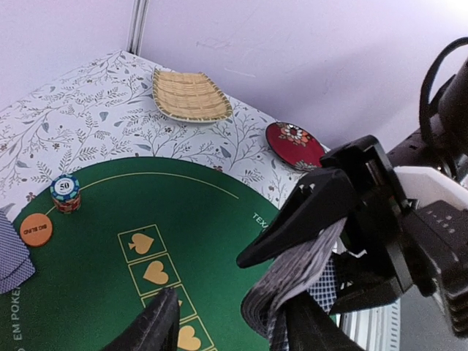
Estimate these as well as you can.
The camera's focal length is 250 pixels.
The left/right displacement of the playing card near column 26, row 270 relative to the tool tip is 25 centimeters left.
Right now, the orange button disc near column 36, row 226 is 30 centimeters from the gripper tips.
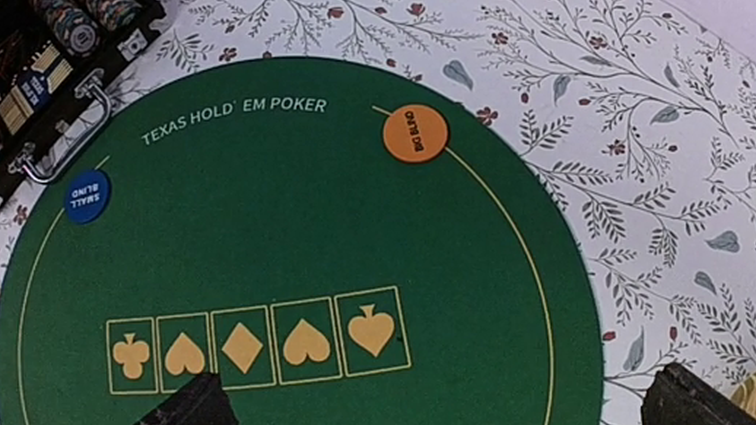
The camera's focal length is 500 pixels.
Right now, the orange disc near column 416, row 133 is 29 centimeters from the gripper tips.
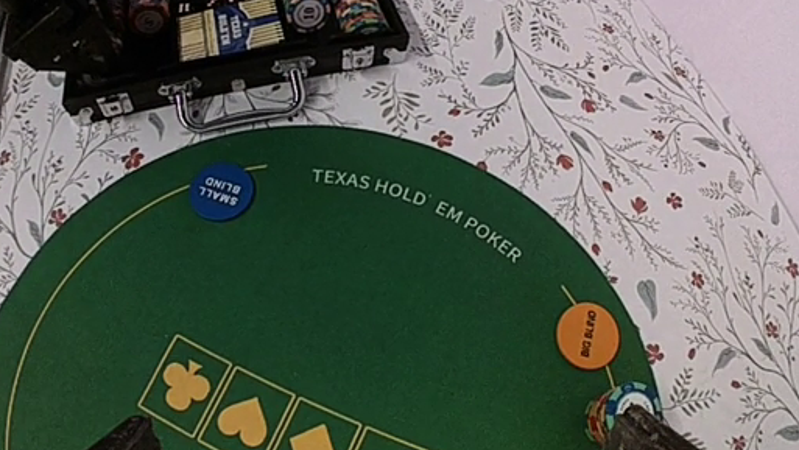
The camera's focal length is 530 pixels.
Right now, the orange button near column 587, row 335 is 29 centimeters from the gripper tips.
